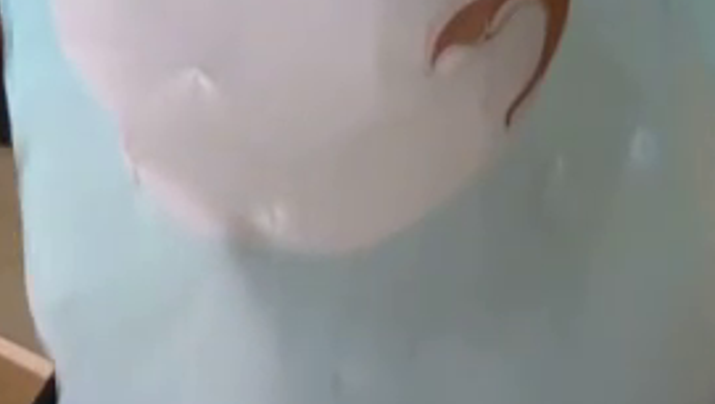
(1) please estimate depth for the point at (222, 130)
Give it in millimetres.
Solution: Looks like 63 mm.
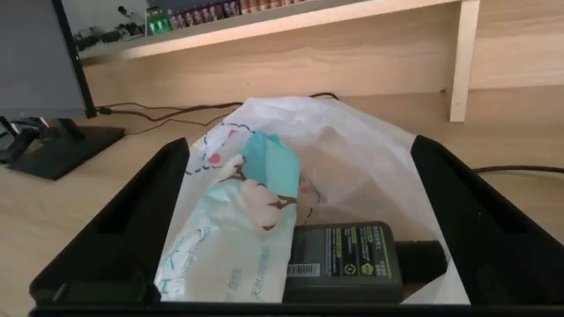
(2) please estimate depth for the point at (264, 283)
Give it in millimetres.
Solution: Looks like 169 mm.
